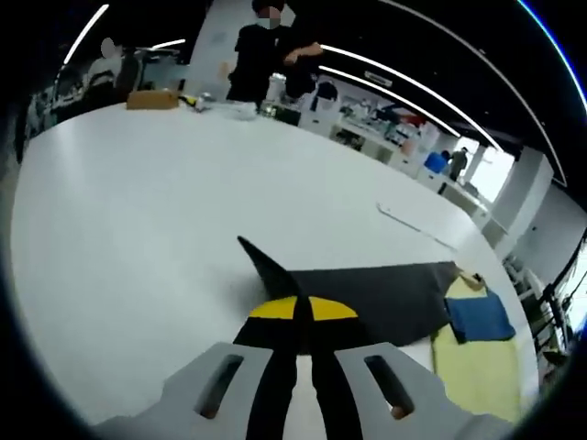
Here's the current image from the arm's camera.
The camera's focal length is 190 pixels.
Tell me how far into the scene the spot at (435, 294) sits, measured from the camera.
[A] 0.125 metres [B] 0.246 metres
B
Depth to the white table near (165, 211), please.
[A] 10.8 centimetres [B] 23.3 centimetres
B
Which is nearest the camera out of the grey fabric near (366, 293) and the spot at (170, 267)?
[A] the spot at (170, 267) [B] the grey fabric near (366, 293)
A
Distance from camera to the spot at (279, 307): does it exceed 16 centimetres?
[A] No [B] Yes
A
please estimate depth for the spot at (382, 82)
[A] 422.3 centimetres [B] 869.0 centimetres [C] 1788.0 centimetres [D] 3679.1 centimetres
A
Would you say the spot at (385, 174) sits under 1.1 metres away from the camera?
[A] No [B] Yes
B
